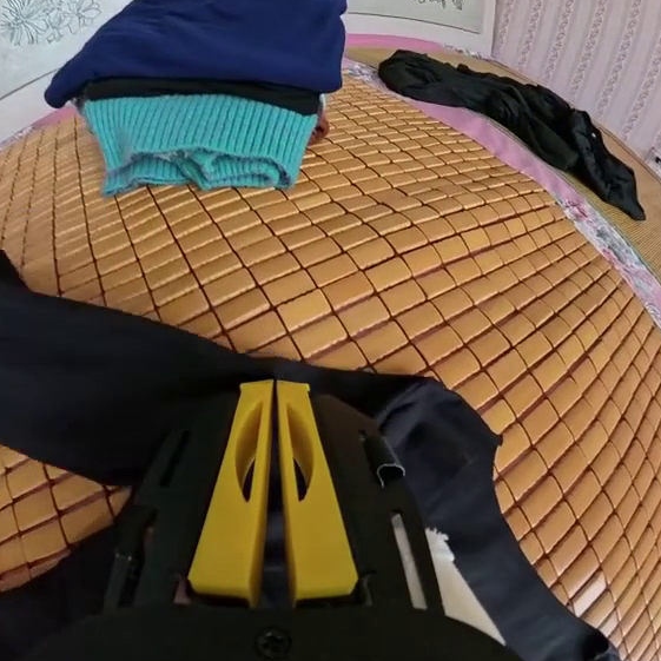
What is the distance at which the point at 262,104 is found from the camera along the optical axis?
0.780 feet

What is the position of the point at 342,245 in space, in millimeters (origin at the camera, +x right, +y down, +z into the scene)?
(9, -61, 237)

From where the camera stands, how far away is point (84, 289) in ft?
0.64

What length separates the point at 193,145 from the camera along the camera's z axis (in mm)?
220

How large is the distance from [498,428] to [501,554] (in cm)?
7.3

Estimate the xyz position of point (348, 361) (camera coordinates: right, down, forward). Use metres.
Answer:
(0.010, 0.017, 0.192)

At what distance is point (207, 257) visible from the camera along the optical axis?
0.22m

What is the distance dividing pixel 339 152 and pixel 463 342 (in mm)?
230

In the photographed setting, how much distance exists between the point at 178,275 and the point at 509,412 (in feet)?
0.77

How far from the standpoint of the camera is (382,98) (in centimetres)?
44.7

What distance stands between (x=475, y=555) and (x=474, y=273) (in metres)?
0.19

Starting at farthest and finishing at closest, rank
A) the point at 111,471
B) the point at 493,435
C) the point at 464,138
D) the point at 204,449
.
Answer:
the point at 464,138 → the point at 493,435 → the point at 111,471 → the point at 204,449

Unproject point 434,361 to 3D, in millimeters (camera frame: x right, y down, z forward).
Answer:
(64, 17, 201)

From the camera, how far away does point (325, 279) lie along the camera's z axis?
0.22 meters

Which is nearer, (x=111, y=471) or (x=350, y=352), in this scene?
(x=111, y=471)

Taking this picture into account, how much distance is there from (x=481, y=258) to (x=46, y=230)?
38.4 cm

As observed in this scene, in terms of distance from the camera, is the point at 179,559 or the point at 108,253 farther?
the point at 108,253

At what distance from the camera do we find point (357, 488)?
0.243 feet

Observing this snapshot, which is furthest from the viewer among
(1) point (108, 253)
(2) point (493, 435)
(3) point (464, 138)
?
(3) point (464, 138)

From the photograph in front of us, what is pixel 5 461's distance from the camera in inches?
4.84

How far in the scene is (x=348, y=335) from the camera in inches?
7.96

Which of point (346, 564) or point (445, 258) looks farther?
point (445, 258)

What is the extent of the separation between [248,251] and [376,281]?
91mm
